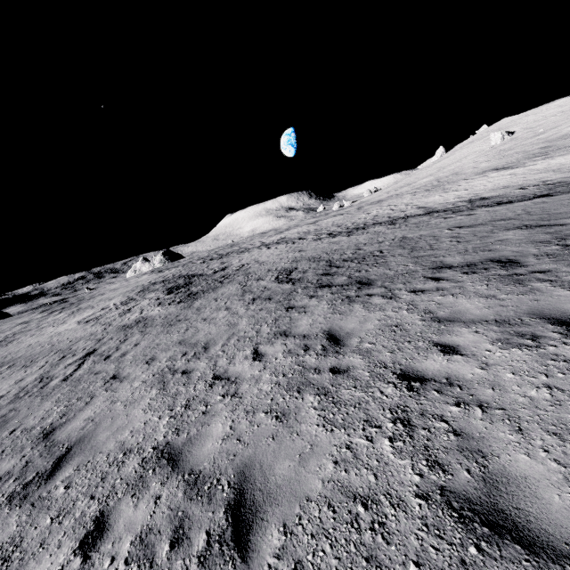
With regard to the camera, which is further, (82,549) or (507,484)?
(82,549)

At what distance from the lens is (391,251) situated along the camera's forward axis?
14.0m

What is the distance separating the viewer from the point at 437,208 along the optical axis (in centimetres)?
2495

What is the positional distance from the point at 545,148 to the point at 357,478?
46.7 meters

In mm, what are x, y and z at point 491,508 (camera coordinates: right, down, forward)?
(1871, 2024, 2586)

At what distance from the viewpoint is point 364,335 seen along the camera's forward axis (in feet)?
21.3

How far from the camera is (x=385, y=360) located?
17.4 ft

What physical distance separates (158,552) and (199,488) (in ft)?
2.42

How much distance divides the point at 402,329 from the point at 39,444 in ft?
26.5

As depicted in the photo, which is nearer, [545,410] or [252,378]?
[545,410]

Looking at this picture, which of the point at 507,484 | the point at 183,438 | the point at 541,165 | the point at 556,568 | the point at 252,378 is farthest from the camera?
the point at 541,165

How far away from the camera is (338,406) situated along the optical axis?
447 cm

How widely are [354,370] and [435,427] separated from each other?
182 cm

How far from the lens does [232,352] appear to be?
25.5 ft

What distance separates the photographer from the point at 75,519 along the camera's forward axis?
12.6 ft

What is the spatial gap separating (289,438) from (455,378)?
267 centimetres

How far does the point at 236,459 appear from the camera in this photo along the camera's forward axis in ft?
13.3

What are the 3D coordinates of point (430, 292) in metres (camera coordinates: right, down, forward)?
(3.96, 0.21, 7.75)

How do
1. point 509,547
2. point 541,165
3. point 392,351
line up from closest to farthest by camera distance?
point 509,547 → point 392,351 → point 541,165

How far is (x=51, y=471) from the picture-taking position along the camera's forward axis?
500 centimetres

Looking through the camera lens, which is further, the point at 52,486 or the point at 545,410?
the point at 52,486

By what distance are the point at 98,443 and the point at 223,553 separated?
12.7 ft

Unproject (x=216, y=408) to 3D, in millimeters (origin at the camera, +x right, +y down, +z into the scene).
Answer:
(-1291, 2337, 5398)
